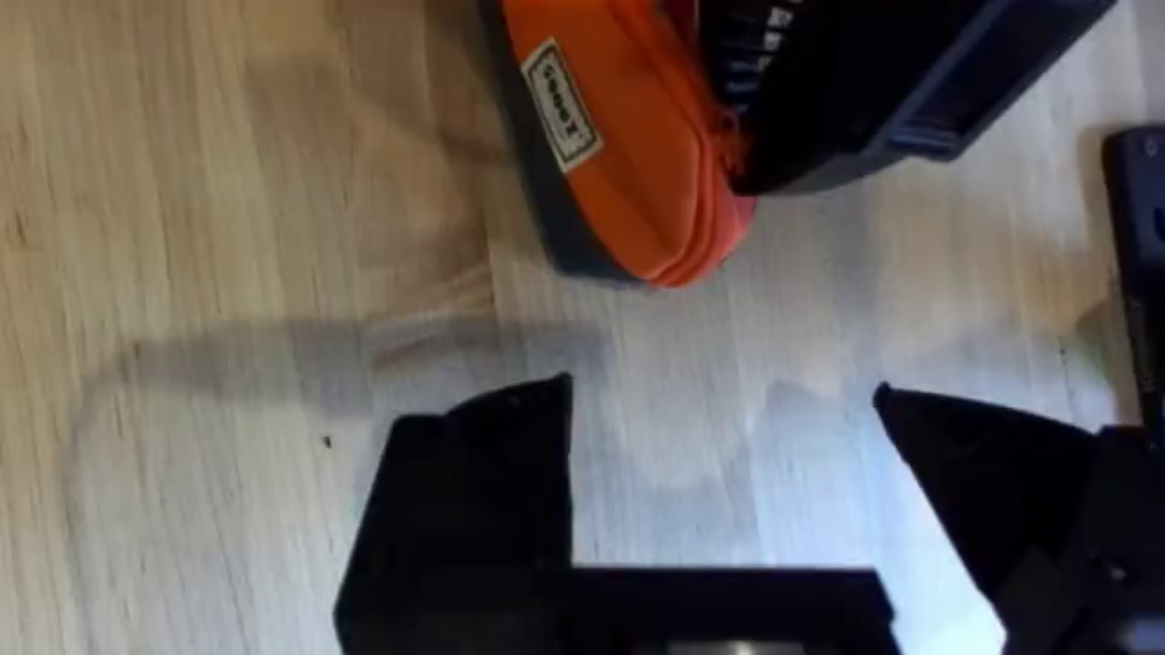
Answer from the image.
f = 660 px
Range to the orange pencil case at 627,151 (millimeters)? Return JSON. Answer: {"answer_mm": 201}
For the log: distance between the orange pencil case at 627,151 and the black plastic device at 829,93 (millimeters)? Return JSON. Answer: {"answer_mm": 67}
